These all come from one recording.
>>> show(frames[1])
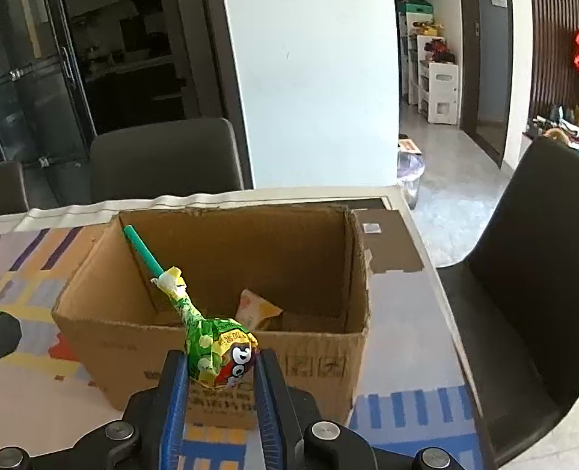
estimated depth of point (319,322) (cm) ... 40.1
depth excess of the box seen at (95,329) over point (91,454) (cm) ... 17.5
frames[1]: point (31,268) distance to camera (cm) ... 53.6
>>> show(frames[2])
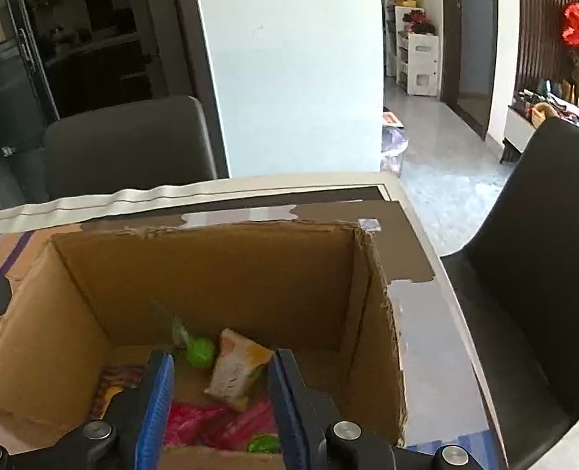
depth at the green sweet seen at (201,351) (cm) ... 30.0
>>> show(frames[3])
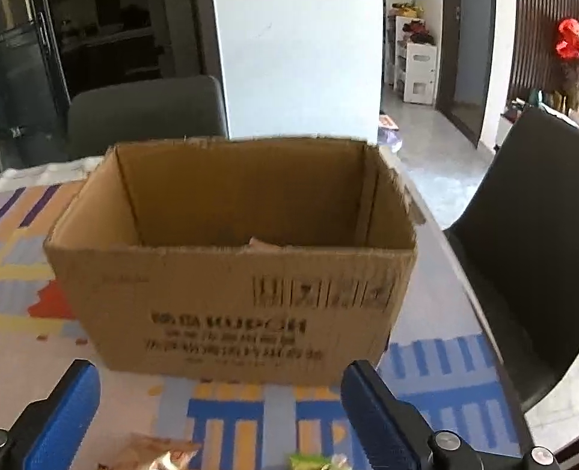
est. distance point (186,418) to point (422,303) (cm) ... 25.5
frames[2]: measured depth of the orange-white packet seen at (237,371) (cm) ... 27.4
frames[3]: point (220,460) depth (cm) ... 23.5
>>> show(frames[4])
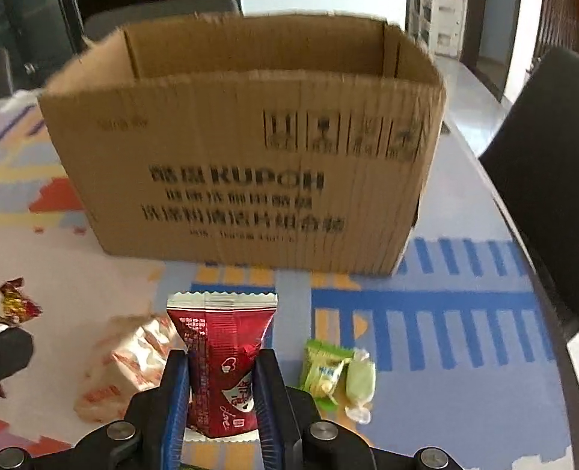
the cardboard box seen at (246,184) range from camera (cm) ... 21.4
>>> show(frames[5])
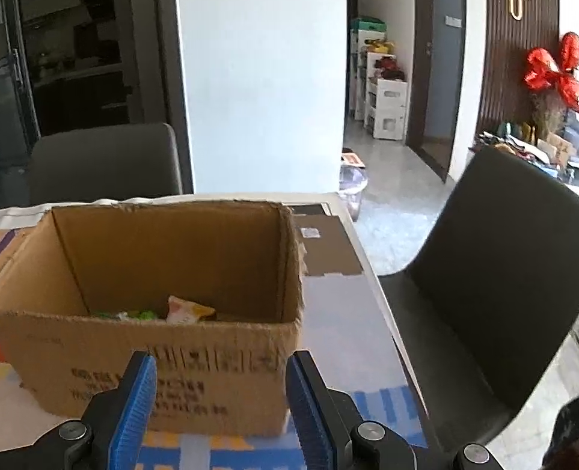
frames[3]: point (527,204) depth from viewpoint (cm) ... 62.2
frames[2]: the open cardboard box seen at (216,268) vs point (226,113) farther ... point (226,113)
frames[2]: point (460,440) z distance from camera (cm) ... 25.6
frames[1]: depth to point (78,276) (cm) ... 27.2
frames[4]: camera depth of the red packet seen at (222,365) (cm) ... 10.9
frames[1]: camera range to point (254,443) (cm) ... 29.6
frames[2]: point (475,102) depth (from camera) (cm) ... 294.1
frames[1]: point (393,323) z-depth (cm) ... 41.1
